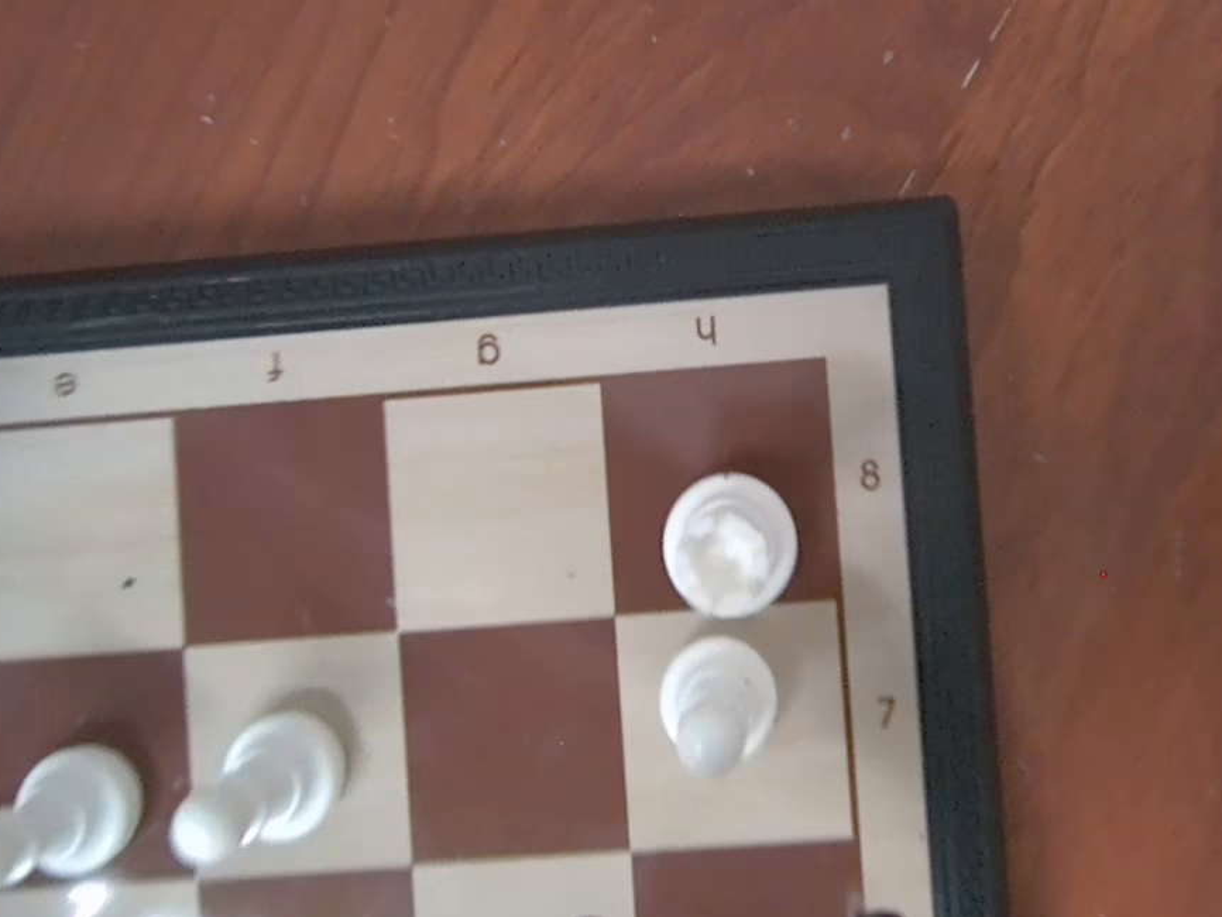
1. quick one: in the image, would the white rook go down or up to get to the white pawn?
Down.
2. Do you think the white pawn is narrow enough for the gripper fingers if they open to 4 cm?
Yes.
